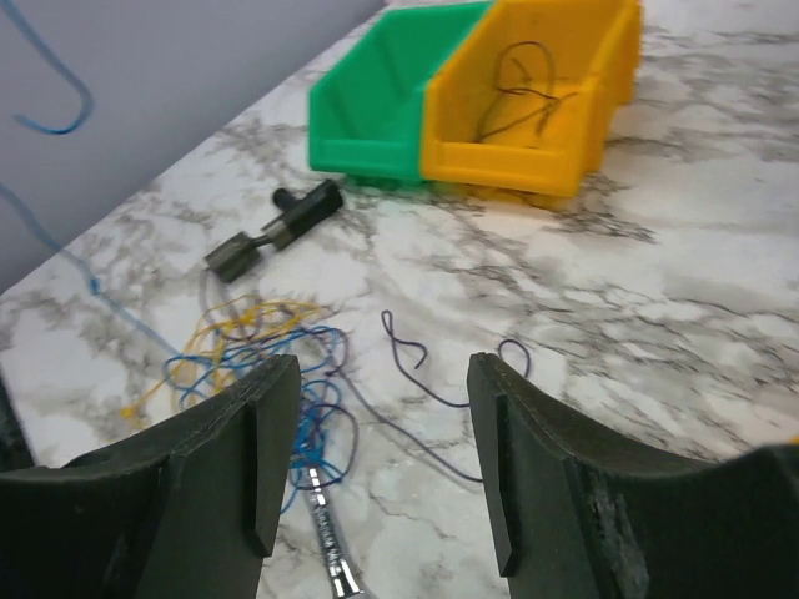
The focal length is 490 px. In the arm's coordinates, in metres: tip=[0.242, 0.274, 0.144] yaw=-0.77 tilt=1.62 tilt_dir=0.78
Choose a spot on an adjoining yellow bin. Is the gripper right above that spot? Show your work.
Adjoining yellow bin: pixel (522, 100)
Going straight down, the gripper lands at: (470, 515)
Gap right in the image ≈ 0.090 m
Gap up in the image ≈ 0.349 m
Image right, in the arm's axes = (cos(yaw), sin(yaw)) = (cos(-0.77), sin(-0.77)) = (0.718, -0.696)
Image up, in the arm's axes = (-sin(yaw), cos(yaw)) = (0.696, 0.718)
Move = gap right × image right + gap up × image up = 0.090 × (0.718, -0.696) + 0.349 × (0.696, 0.718) = (0.308, 0.188) m
Target = tip + move = (0.242, 0.274) + (0.308, 0.188) = (0.550, 0.462) m
Length of the move = √(0.308² + 0.188²) = 0.361 m
Lined up (within 0.02 m)? 0.361 ≥ 0.02, so no
